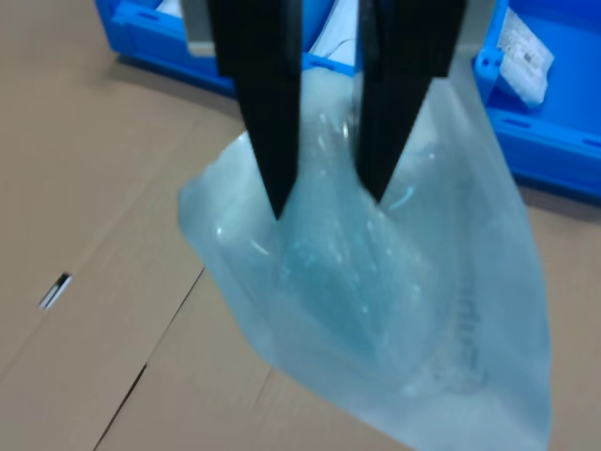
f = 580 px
**Where along the depth axis is the surface at (227, 399), counting from the camera? A rough figure will do.**
About 348mm

**Would you say the surface at (52, 302) lies more than 200mm from where the camera is? Return a boolean.**
True

**What's the depth of the surface at (541, 147) in this frame? A rough figure will do.**
About 434mm

